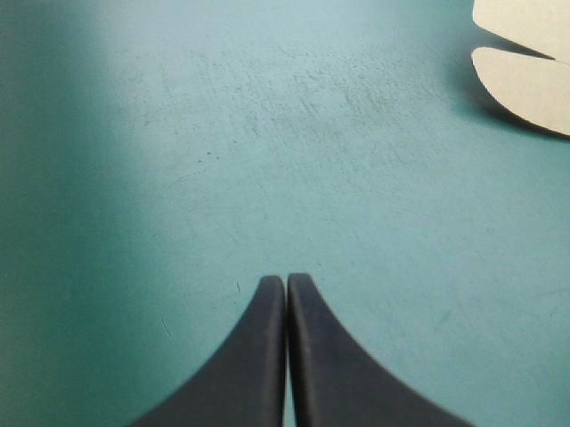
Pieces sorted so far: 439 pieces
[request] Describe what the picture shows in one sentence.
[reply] A dark gripper points over a plain teal surface, with two flat, pale tan pieces with rounded ends partly in view at the top right.
[request] Depth estimate for pixel (234, 146), please. Give it in inches. A rough figure will do. Just the number.
[reply] 17
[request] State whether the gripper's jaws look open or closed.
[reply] Closed, or nearly so
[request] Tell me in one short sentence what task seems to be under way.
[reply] No clear task is visible; the gripper is just over a mostly bare surface and isn't holding anything.
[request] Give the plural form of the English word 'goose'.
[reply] Geese
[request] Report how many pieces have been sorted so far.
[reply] 439 pieces have been sorted so far.
[request] Depth estimate for the spot at (525, 80), please. Give it in inches. A rough figure will do. Just the number.
[reply] 20
[request] i need the depth for pixel (350, 227)
Give it in inches. A rough figure will do. Just the number.
[reply] 14
